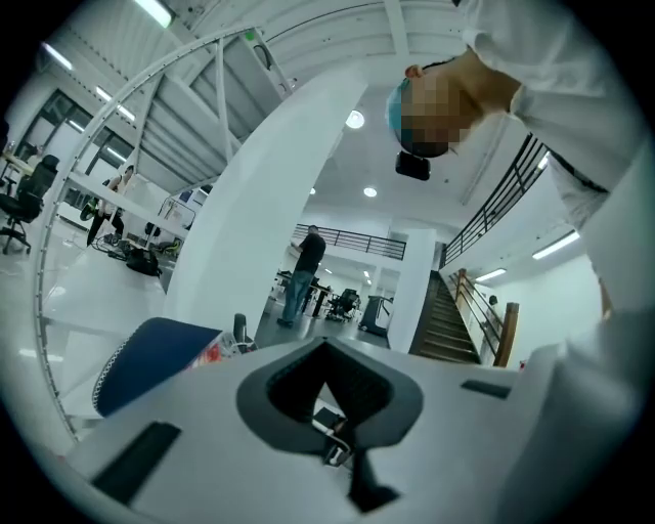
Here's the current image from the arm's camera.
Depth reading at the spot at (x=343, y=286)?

5.69 metres

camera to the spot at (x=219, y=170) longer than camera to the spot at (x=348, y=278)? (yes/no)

no

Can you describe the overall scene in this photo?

A wide fisheye view shows a bright indoor space with white walls, ceiling lights, a staircase and an upper level with railings. One person leans in close at the upper right with a blurred face, while others are farther back among desks and chairs. A pale surface with a dark, angular gripper-like part fills the foreground.

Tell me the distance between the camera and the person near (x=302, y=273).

2.22 metres

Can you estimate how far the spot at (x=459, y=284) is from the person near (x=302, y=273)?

3.69 metres

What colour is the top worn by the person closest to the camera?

The closest person's top is white.

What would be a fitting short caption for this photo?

Fisheye view of a bright workspace

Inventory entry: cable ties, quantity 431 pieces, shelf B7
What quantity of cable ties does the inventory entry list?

431 pieces

